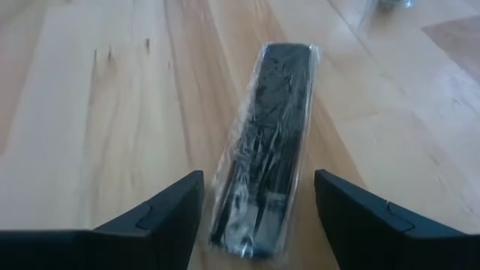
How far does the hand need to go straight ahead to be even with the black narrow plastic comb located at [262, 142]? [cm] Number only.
1.2
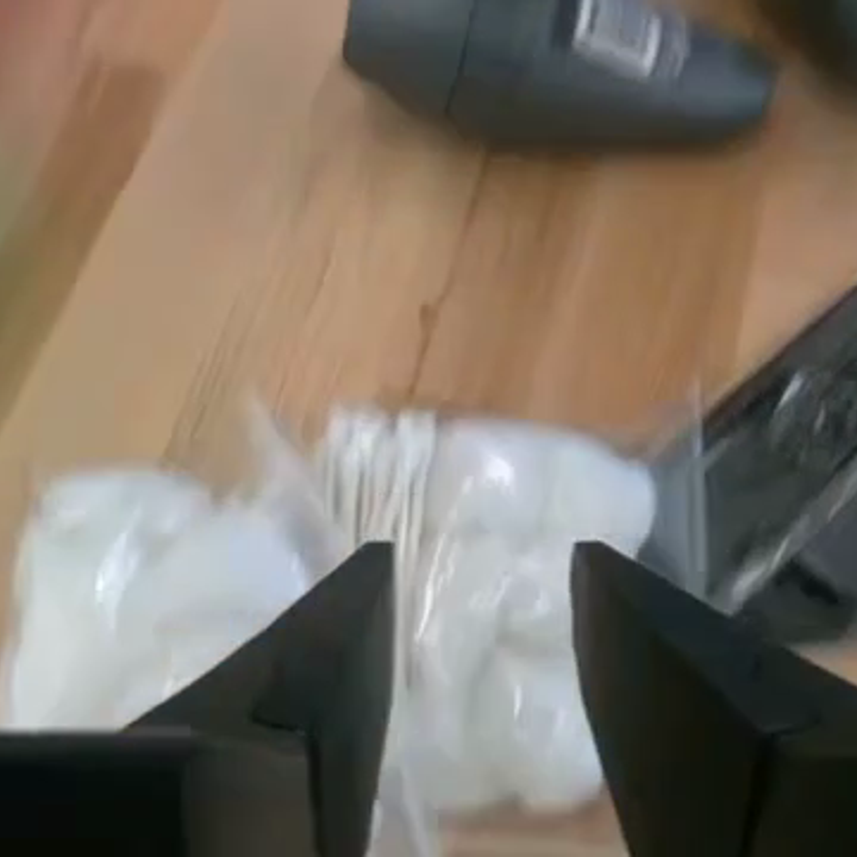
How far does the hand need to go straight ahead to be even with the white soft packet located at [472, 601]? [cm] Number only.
4.0
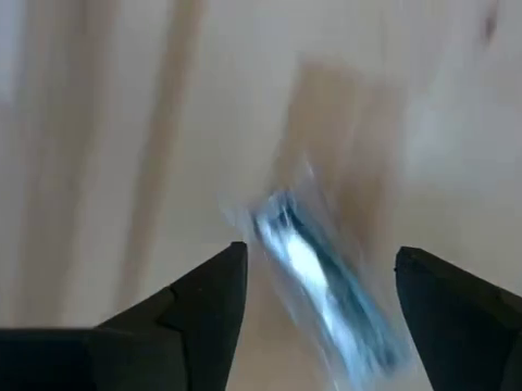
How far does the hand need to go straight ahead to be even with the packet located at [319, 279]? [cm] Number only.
1.2
